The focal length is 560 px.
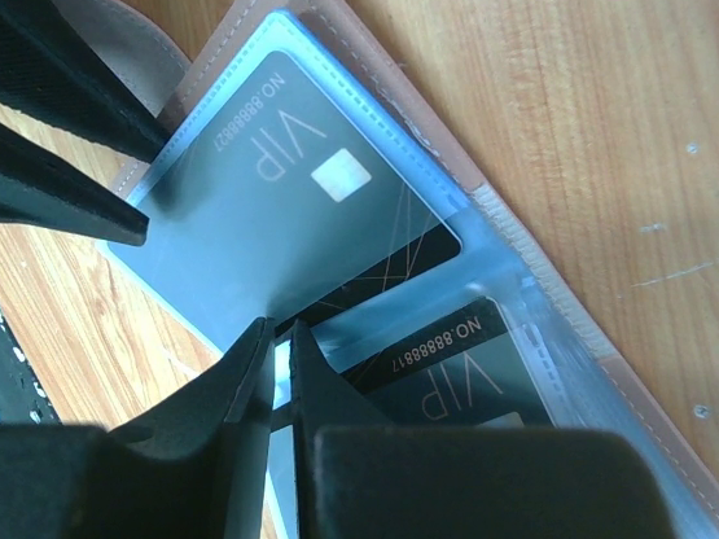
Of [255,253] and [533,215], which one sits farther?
[255,253]

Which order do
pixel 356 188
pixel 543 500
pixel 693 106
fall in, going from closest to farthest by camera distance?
pixel 543 500 → pixel 693 106 → pixel 356 188

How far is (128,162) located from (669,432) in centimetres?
14.3

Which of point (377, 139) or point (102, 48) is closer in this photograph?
point (377, 139)

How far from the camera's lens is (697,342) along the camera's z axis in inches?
4.31

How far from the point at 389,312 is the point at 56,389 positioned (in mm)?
187

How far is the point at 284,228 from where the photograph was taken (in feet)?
0.413

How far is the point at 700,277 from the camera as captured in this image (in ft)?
0.342

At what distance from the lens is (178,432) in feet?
0.238

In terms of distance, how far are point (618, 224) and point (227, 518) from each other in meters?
0.083

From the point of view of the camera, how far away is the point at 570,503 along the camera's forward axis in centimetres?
3.2

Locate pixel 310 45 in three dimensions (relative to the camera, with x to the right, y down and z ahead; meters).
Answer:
(-0.009, -0.041, 0.100)

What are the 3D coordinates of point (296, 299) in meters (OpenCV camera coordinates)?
(-0.016, 0.007, 0.138)

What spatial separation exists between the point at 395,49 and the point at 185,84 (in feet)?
0.174

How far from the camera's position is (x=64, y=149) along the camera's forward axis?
0.163 m

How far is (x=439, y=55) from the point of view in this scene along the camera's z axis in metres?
0.105

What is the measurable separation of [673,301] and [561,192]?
1.11 inches

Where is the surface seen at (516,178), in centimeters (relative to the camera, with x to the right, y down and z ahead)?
(3.0, -1.8, 11.0)

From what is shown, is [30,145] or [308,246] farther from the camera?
[308,246]

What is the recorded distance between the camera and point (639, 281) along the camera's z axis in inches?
4.29

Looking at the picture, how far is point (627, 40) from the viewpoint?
0.092m

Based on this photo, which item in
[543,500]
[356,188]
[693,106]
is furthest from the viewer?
[356,188]

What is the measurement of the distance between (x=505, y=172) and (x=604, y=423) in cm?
5.1
